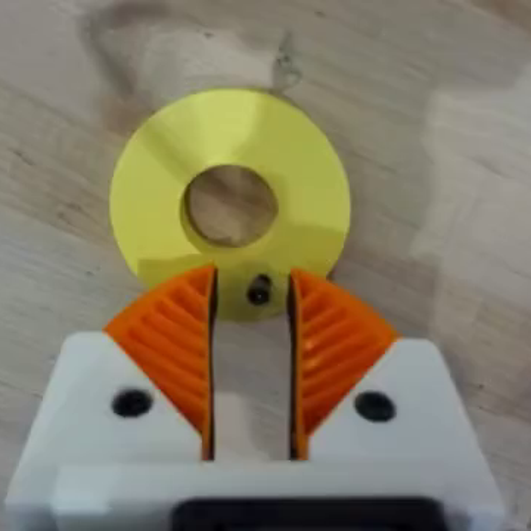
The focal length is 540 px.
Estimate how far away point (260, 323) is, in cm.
23.4
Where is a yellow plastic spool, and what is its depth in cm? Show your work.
Position in the image: (229, 126)
Endpoints: (124, 152), (341, 249)
Size in pixels = sqrt((341 - 124)**2 + (249 - 152)**2) = 238 px
Real size ~ 8.8 cm
Depth = focal length * real size / size in pixels = 540 * 8.8 / 238 = 20.0 cm
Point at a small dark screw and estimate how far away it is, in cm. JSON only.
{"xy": [258, 289], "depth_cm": 20.9}
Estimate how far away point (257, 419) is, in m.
0.252
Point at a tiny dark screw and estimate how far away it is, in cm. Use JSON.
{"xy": [132, 406], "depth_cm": 14.1}
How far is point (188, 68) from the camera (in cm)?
19.8
